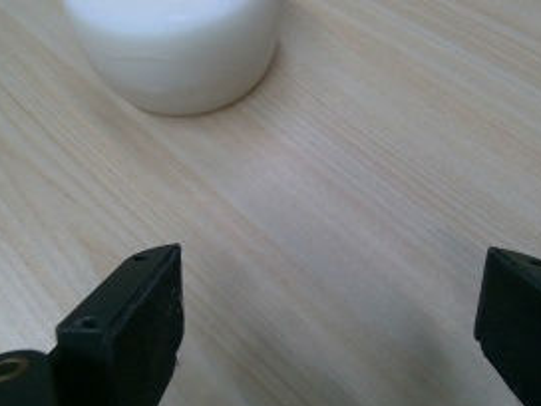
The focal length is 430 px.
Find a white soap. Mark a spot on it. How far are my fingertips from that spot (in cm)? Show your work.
Where the fingertips would meet: at (321, 263), depth ≈ 11.2 cm
White soap: at (178, 52), depth ≈ 11.9 cm
Forward = object depth - fingertip depth = 11.9 - 11.2 = 0.7 cm
Right of the fingertips ≈ -3.9 cm
Down from the fingertips ≈ -5.8 cm
Total distance = sqrt(forward^2 + right^2 + down^2) = sqrt(0.7^2 + (-3.9)^2 + (-5.8)^2) = 7.0 cm
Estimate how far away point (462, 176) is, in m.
0.14
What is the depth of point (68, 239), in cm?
13.4
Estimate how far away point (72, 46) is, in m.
0.16
